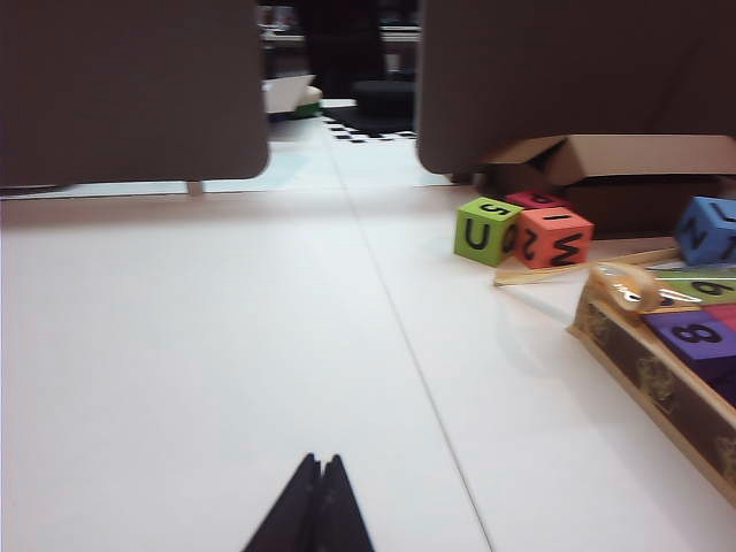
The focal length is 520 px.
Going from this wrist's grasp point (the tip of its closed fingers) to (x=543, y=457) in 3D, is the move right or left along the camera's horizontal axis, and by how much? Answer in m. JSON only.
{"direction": "right", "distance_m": 0.110}

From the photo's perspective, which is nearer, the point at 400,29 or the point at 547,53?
the point at 547,53

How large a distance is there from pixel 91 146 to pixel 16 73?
106mm

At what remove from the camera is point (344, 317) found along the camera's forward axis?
1.469ft

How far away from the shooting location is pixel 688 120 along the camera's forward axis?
0.71 m

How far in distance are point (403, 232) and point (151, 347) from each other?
0.31m

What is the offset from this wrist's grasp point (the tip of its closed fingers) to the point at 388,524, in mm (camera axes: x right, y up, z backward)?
(16, -93, -176)

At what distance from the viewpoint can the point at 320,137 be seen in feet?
3.34

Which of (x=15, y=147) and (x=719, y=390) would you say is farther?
(x=15, y=147)

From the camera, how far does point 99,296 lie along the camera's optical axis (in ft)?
1.53

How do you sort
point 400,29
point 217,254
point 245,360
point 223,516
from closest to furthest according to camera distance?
1. point 223,516
2. point 245,360
3. point 217,254
4. point 400,29

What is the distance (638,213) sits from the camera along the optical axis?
61.2 centimetres

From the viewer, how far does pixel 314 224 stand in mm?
630

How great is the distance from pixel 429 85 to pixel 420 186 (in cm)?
15.1

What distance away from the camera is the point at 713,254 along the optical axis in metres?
0.47

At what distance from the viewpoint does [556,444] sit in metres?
0.33

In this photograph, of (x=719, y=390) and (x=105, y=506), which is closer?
(x=105, y=506)

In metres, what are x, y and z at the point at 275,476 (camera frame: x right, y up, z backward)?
(-0.056, -0.115, -0.298)

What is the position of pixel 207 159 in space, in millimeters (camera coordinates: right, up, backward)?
(-216, 149, -680)

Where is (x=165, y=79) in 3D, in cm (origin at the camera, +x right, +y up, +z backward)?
(-24.7, 22.9, -62.0)

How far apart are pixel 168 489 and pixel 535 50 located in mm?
620

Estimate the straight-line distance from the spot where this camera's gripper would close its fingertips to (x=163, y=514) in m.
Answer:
0.22

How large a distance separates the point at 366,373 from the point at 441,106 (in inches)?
16.91

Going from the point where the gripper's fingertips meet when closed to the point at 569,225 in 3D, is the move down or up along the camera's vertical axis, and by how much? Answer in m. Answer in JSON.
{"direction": "up", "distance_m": 0.084}

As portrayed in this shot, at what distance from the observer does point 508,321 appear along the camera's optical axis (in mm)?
449

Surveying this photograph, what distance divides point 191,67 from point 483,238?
1.299 ft

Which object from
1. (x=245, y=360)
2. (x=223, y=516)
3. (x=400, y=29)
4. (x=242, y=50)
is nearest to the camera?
(x=223, y=516)
